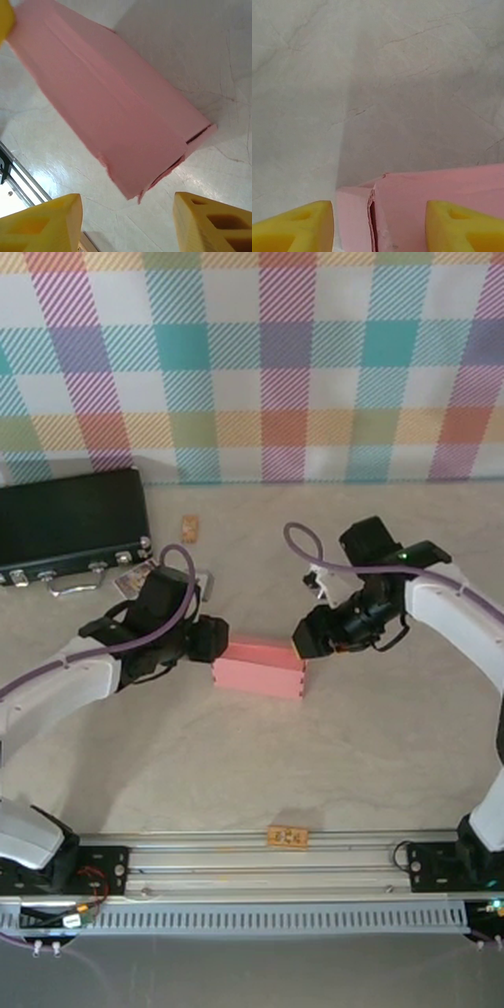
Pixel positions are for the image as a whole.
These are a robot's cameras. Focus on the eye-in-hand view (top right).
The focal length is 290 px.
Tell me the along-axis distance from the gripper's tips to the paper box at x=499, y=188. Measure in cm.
~1.9 centimeters.
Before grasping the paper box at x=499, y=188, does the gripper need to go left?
Nope.
